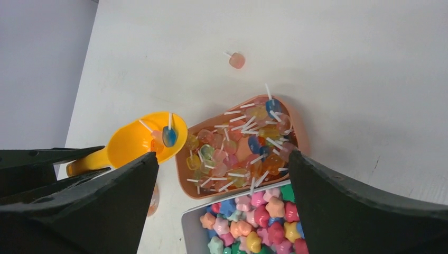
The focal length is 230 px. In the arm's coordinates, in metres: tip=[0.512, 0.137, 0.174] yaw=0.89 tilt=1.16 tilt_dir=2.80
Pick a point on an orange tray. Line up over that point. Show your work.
Orange tray: pixel (184, 172)
Where the gripper would land: (302, 160)
Gap right in the picture ≈ -0.169 m
Gap up in the picture ≈ -0.016 m
Picture right, in the arm's axes = (cos(yaw), sin(yaw)) = (cos(0.89), sin(0.89)) = (0.629, 0.777)
Picture up, in the arm's axes = (-sin(yaw), cos(yaw)) = (-0.777, 0.629)
Move = gap right × picture right + gap up × picture up = -0.169 × (0.629, 0.777) + (-0.016) × (-0.777, 0.629) = (-0.094, -0.141) m
Target = tip + move = (0.512, 0.137) + (-0.094, -0.141) = (0.418, -0.004) m
Distance to move = √((-0.094)² + (-0.141)²) = 0.169 m
Lined up already (within 0.02 m)? 0.169 ≥ 0.02, so no
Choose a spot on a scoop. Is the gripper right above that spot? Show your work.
Scoop: pixel (128, 145)
Where the gripper would land: (302, 160)
Gap right in the picture ≈ -0.179 m
Gap up in the picture ≈ 0.019 m
Picture right, in the arm's axes = (cos(yaw), sin(yaw)) = (cos(0.89), sin(0.89)) = (0.629, 0.777)
Picture up, in the arm's axes = (-sin(yaw), cos(yaw)) = (-0.777, 0.629)
Move = gap right × picture right + gap up × picture up = -0.179 × (0.629, 0.777) + 0.019 × (-0.777, 0.629) = (-0.127, -0.127) m
Target = tip + move = (0.512, 0.137) + (-0.127, -0.127) = (0.385, 0.010) m
Distance to move = √((-0.127)² + (-0.127)²) = 0.180 m
Lined up (within 0.02 m)? 0.180 ≥ 0.02, so no
